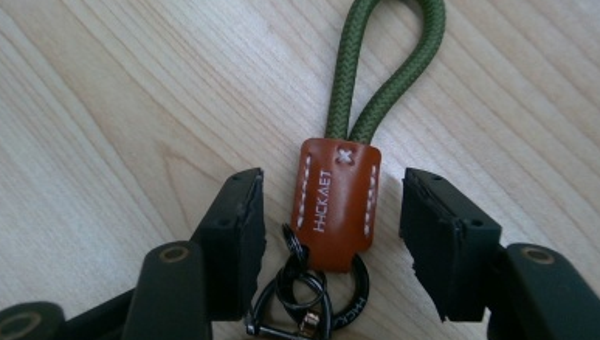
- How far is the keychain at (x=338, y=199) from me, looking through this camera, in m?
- Estimated at 0.100 metres.
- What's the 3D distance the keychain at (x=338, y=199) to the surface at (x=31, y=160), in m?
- approx 0.103 metres
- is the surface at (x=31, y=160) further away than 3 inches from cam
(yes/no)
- Yes.
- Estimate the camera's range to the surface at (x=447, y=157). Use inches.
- Roughly 4.5 inches from the viewpoint.
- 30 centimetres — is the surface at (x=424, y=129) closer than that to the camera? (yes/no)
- Yes.
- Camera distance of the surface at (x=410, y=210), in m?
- Looks like 0.087 metres.
